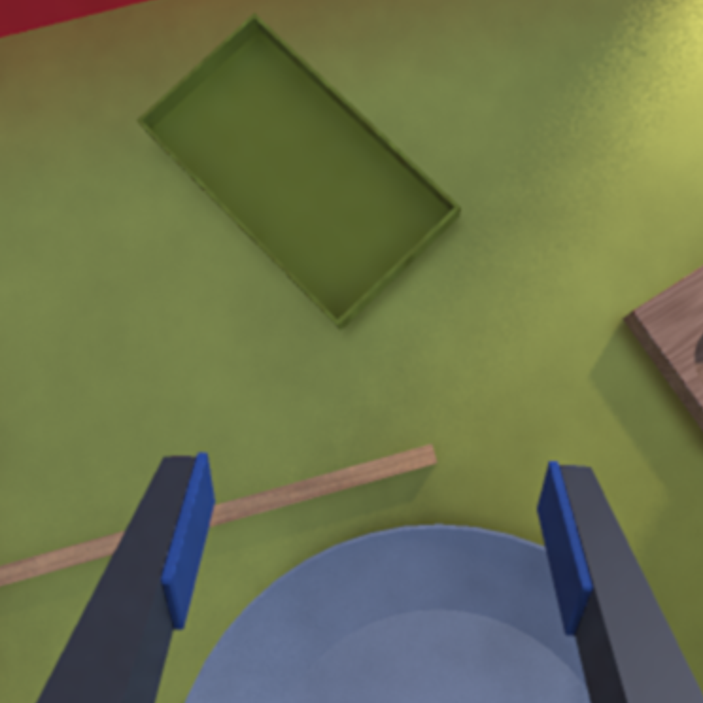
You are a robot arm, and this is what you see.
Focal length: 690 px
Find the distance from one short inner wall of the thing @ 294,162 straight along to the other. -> 13 centimeters
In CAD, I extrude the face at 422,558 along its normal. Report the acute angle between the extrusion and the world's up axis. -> 22°
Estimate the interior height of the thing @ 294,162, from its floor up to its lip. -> 1 centimeter
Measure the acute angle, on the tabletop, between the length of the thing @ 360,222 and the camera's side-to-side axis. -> 46°
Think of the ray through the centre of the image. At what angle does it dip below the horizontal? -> 79°
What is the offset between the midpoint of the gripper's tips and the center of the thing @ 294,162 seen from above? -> 15 centimeters
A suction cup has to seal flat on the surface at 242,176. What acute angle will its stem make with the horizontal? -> 90°
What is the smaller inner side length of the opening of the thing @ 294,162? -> 7 centimeters
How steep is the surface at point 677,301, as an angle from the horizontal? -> 0°
